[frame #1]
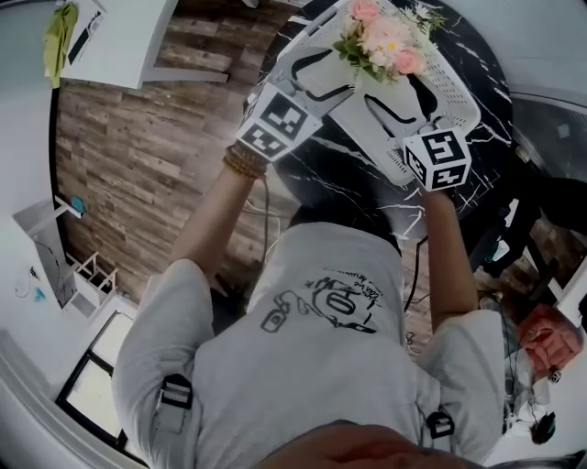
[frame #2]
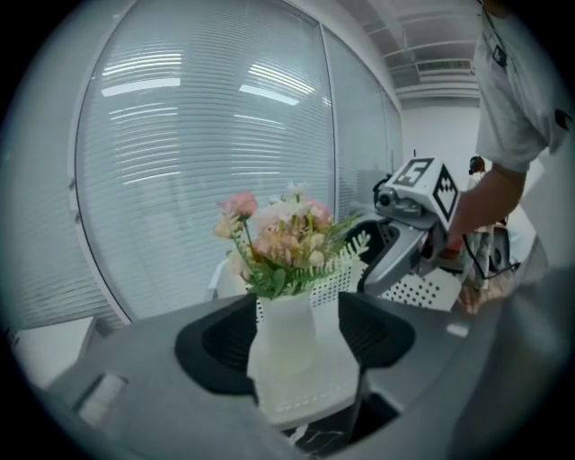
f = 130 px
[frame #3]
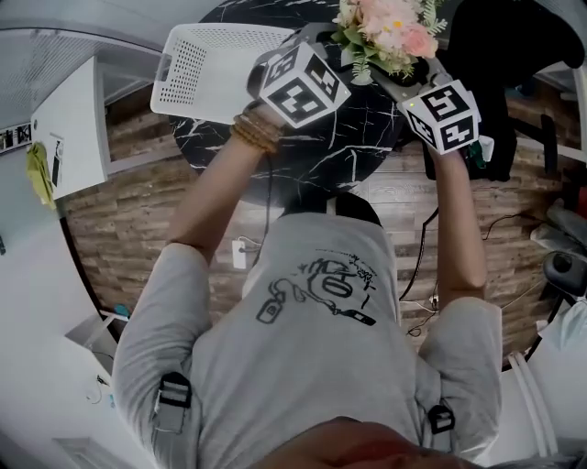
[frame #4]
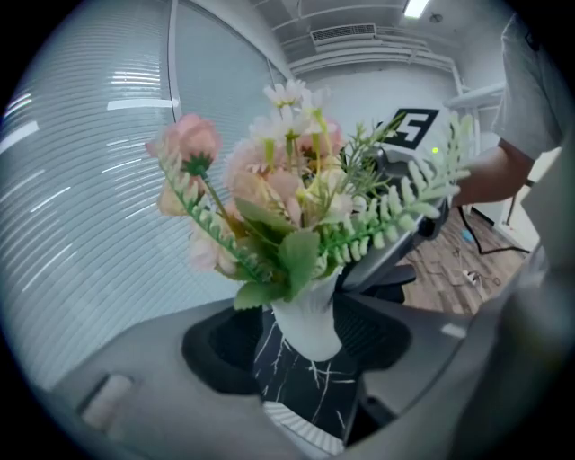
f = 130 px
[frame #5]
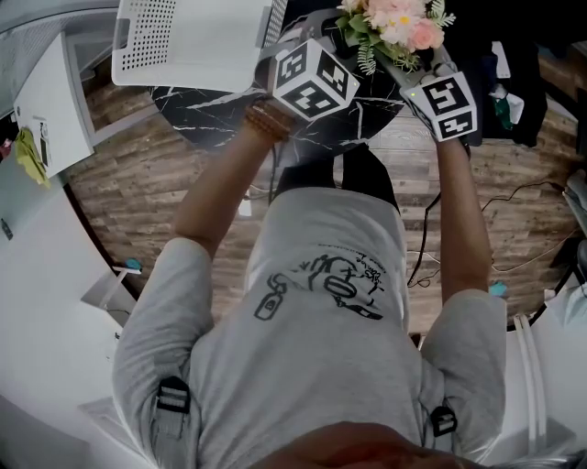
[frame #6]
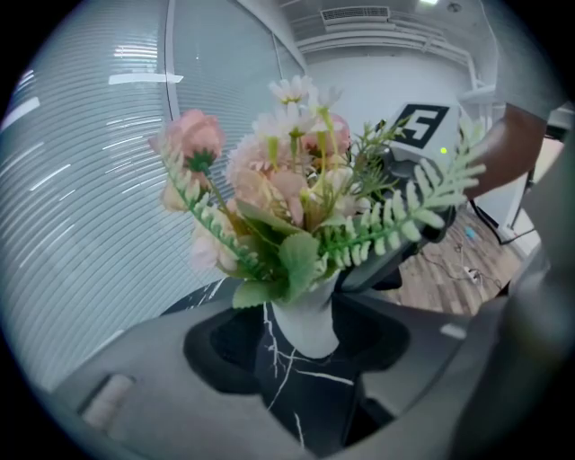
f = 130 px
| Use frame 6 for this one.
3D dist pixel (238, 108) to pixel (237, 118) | 6.5 centimeters |
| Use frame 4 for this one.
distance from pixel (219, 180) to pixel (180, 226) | 25.8 centimeters |
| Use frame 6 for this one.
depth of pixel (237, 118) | 56.9 centimeters |
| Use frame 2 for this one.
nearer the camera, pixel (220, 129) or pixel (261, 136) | pixel (220, 129) |
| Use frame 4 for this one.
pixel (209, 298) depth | 45.3 centimeters |
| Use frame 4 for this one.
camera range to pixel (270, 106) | 93.6 centimeters |
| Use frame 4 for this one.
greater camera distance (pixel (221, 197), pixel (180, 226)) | pixel (221, 197) |
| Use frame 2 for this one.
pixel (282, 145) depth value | 52.0 centimeters |
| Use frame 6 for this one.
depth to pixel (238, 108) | 55.7 centimeters |
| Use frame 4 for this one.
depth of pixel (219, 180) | 52.2 centimeters |
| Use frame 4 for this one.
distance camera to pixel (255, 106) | 74.1 centimeters |
